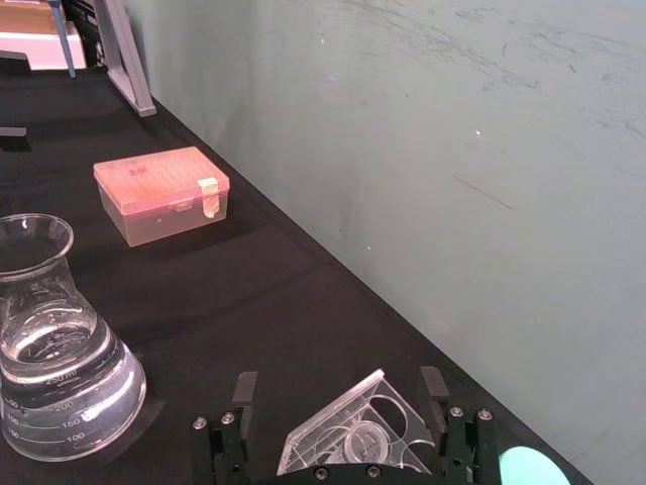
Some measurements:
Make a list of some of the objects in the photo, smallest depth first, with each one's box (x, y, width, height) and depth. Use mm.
- glass Erlenmeyer flask: [0, 214, 145, 248], 223 mm
- pink pipette tip box: [94, 147, 136, 100], 387 mm
- gray metal stand: [94, 0, 62, 117], 583 mm

